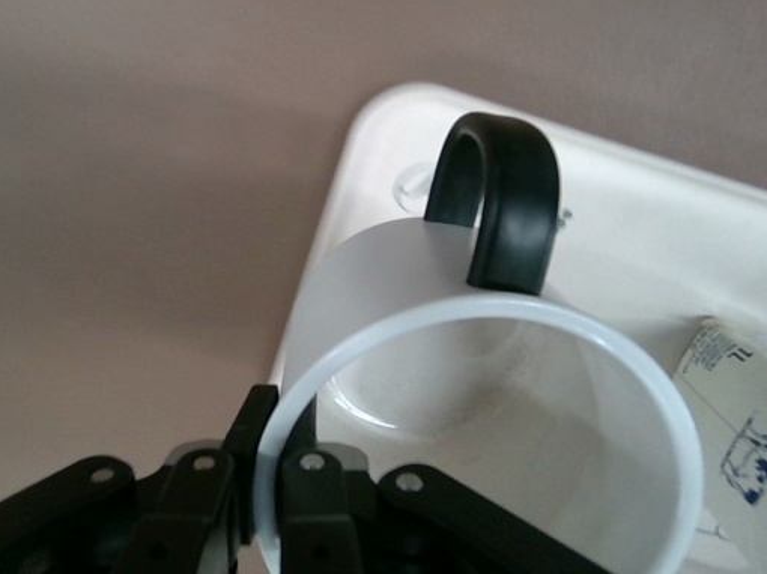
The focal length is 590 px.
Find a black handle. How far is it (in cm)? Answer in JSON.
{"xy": [498, 160], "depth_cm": 11.7}
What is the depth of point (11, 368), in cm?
33.5
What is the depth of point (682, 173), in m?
0.273
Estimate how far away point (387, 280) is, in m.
0.131
